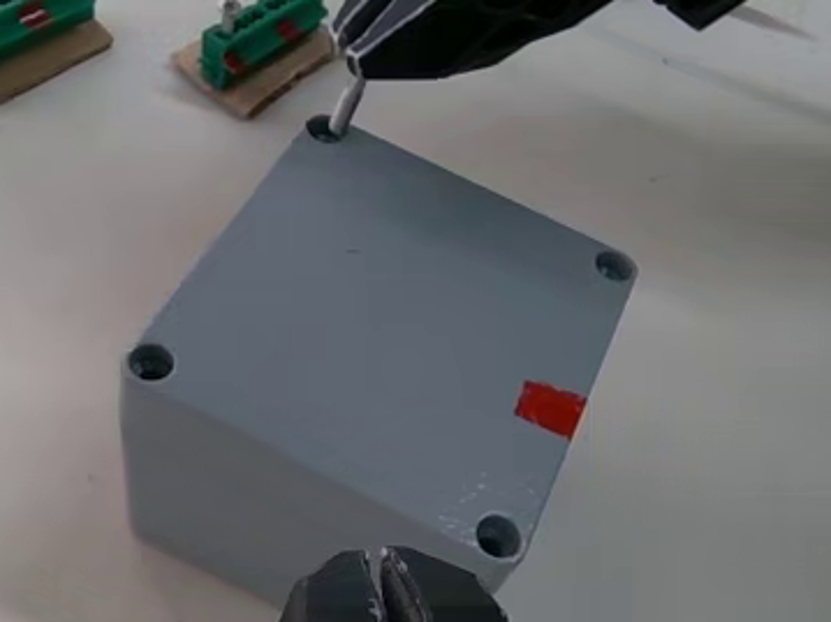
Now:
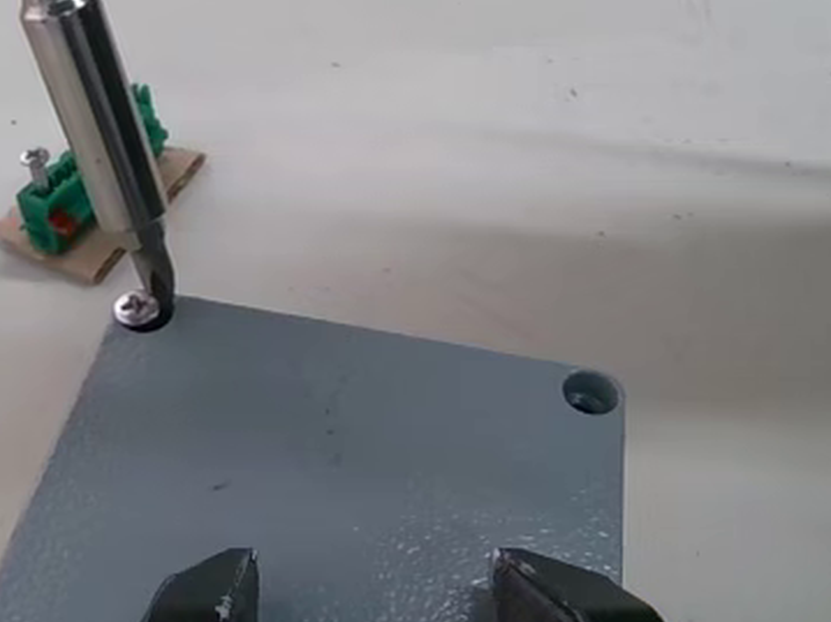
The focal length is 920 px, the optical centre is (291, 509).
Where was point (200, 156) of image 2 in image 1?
hidden
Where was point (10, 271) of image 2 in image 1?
[180, 94]
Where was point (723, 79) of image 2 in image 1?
[793, 81]
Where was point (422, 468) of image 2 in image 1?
[480, 266]
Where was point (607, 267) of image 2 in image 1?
[651, 206]
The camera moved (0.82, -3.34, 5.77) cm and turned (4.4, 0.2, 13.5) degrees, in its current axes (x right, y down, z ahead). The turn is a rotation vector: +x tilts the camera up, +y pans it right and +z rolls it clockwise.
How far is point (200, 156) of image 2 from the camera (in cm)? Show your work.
Same point in image 1: hidden, so can't triangulate
Estimated depth: about 23.5 cm
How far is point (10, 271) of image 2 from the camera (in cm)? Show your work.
Same point in image 1: (180, 94)
Lens distortion: small
Without the rotation = (180, 94) rotated by (-4.4, -0.2, -13.5) degrees = (97, 212)
Shift in x = 97 - 10 = 87 px
Pixels from centre = 97 - 291 = -194 px
Depth = (focal length * move right - pixels from centre * move ahead) / shift = (920 * 0.82 - (-194) * 5.77) / 87 = (754.4 - (-1119.38)) / 87 = 1873.78 / 87 = 21.5 cm
